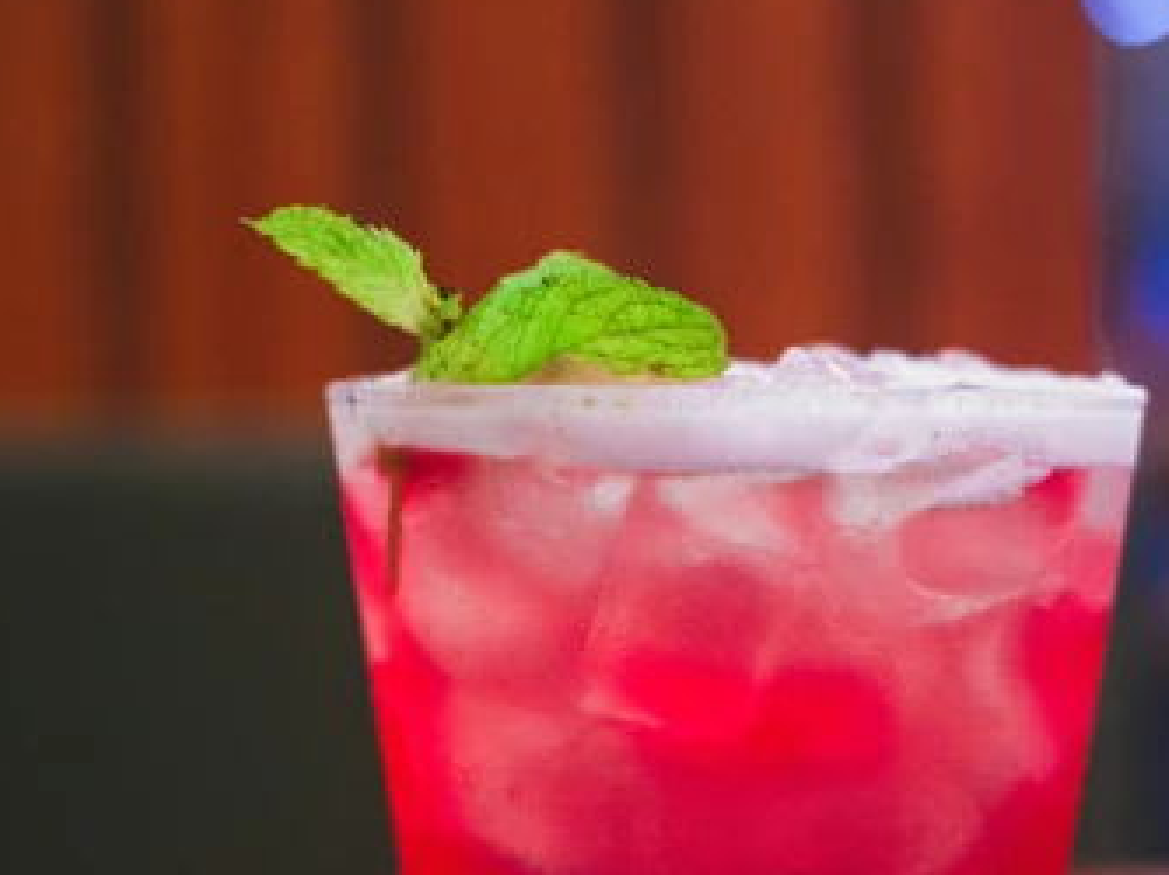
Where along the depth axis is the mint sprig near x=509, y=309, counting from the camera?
478 mm
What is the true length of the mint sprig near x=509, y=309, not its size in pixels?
53 mm
